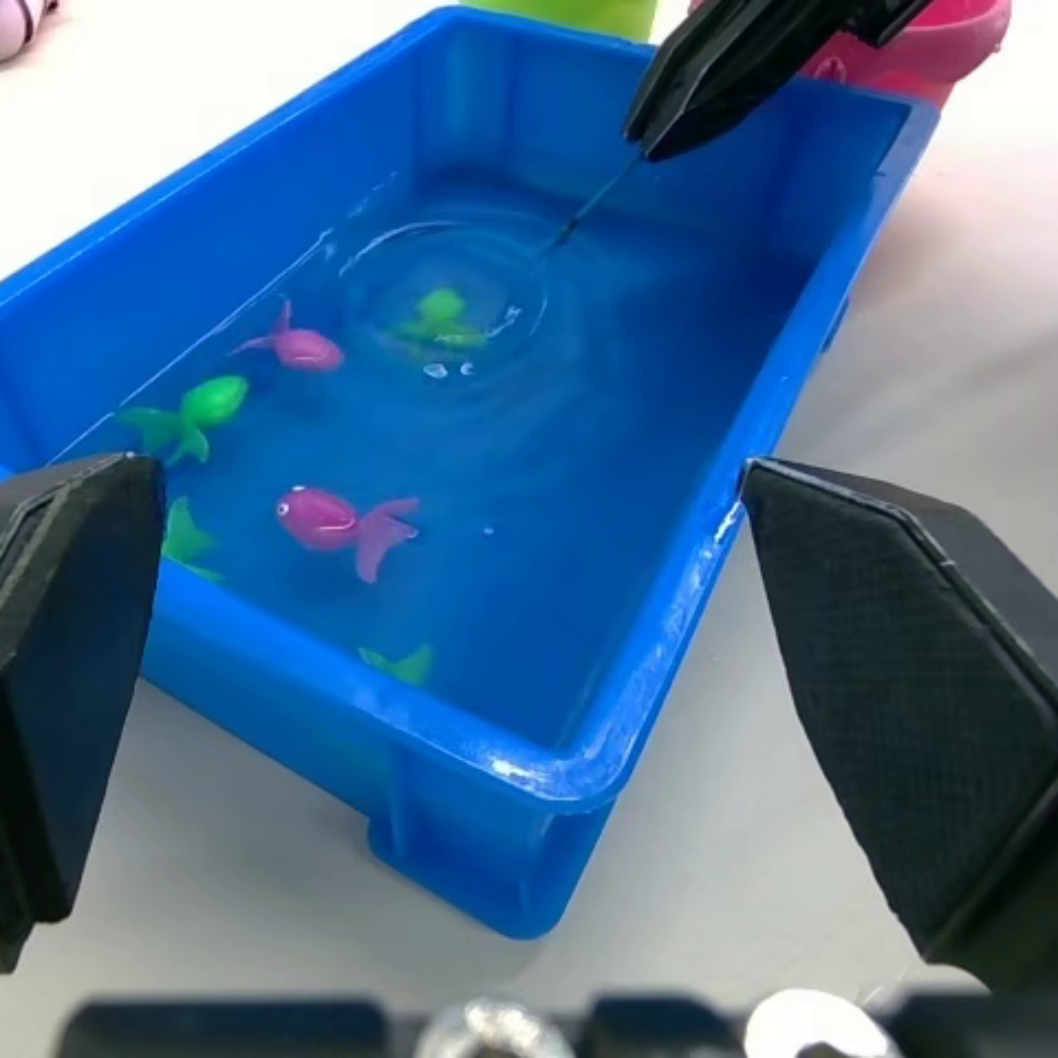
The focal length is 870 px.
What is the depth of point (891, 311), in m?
0.323
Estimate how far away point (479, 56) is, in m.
0.340
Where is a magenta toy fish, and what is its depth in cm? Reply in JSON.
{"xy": [322, 519], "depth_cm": 23.3}
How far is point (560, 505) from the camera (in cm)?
24.8
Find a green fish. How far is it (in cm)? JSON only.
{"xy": [210, 406], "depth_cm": 26.4}
